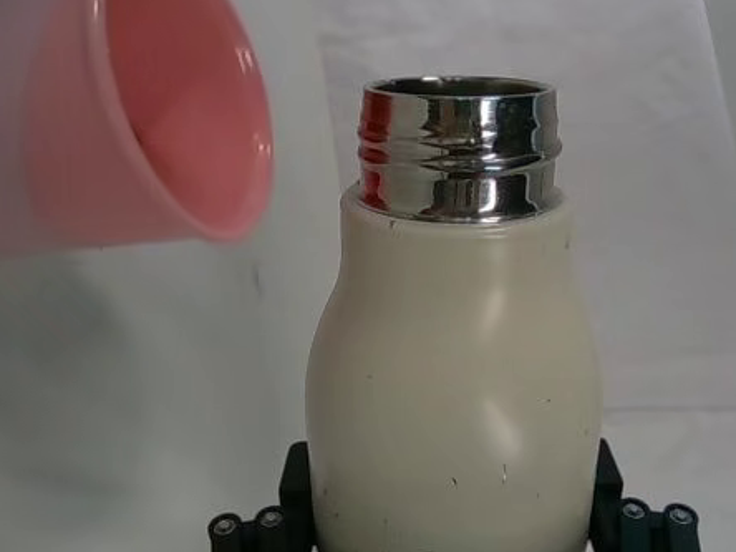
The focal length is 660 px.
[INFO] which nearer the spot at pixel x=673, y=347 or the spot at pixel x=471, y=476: The spot at pixel x=471, y=476
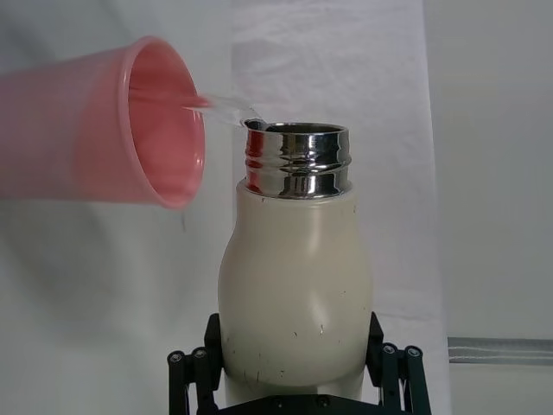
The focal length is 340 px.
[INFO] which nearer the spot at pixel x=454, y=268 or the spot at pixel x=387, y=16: The spot at pixel x=387, y=16
